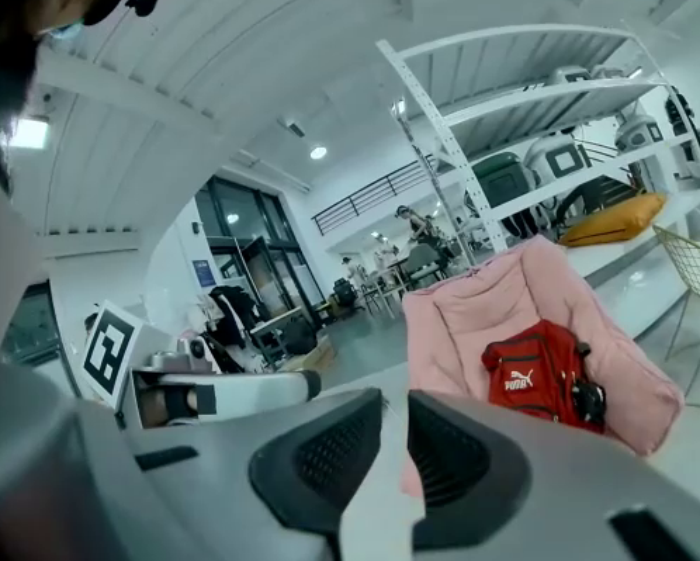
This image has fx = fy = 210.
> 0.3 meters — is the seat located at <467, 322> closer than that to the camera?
No
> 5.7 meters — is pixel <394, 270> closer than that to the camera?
Yes
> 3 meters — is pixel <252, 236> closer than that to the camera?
No
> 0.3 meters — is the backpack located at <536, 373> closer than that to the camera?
No
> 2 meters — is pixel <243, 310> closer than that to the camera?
No
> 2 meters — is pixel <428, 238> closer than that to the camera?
No
